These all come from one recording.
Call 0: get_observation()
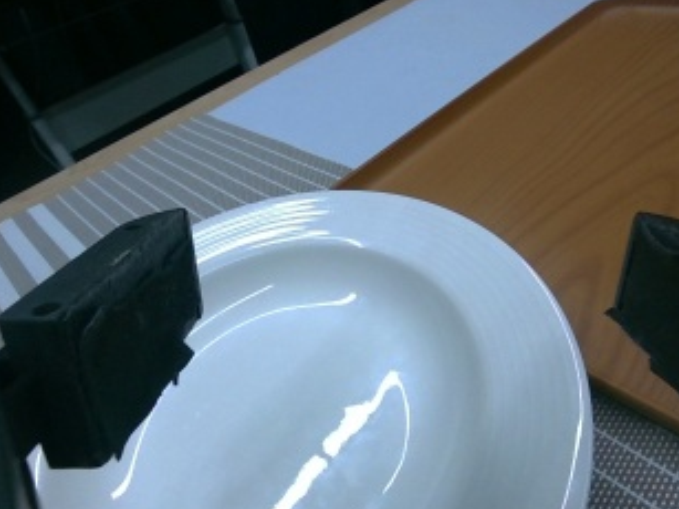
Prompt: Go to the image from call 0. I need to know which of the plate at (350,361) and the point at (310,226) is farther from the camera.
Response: point at (310,226)

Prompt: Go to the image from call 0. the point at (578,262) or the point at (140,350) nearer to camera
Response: point at (140,350)

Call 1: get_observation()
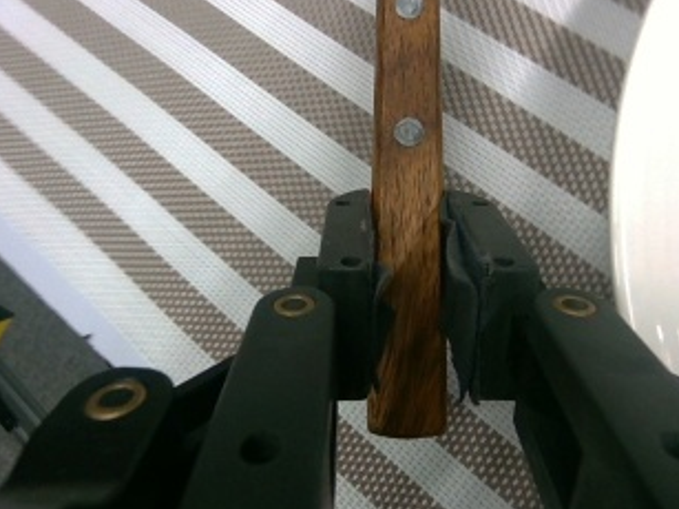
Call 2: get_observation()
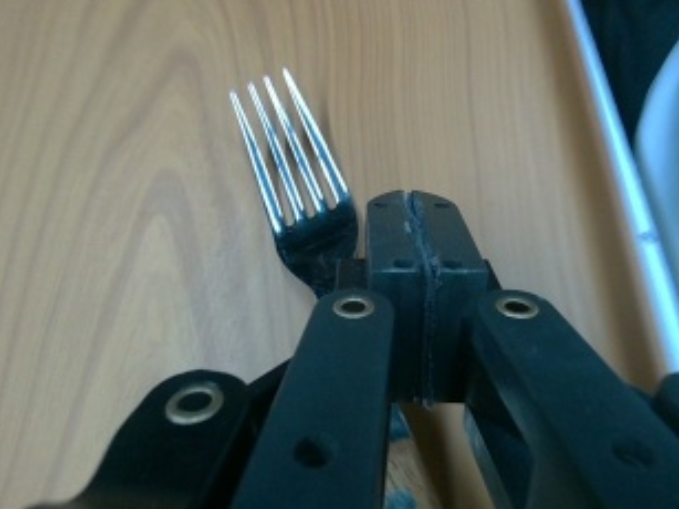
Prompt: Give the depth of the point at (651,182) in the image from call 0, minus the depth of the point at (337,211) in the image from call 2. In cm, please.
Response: 9.9

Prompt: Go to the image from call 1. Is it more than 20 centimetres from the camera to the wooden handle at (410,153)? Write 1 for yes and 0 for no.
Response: 0

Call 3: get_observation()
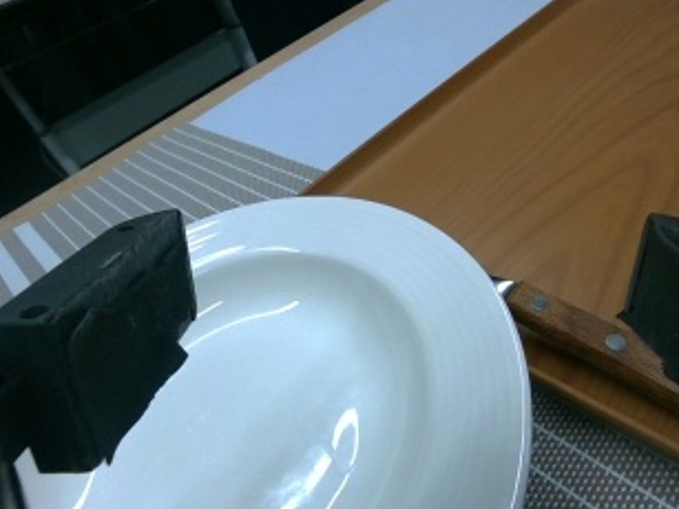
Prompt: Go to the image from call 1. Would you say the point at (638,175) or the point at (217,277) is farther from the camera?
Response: point at (217,277)

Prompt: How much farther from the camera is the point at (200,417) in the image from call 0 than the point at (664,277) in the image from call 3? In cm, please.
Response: 11.6

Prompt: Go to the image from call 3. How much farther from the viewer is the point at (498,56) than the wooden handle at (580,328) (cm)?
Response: 19.3

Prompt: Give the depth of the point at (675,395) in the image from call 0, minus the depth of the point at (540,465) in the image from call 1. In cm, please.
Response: 8.0

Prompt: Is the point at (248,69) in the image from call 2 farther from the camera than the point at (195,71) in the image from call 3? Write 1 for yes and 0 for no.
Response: 0

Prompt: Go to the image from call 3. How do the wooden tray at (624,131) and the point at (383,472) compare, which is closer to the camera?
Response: point at (383,472)

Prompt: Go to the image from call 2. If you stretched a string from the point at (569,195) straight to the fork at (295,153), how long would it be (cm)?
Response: 8.0

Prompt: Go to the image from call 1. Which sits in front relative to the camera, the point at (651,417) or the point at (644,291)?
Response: point at (651,417)

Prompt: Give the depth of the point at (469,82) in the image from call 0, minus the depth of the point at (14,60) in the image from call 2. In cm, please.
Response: 17.9

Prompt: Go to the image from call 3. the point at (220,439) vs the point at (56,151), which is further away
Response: point at (56,151)

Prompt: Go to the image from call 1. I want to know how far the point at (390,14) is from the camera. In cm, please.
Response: 10.7

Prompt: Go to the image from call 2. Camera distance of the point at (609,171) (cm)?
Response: 12.2

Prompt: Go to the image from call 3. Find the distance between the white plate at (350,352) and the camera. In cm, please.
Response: 19.0

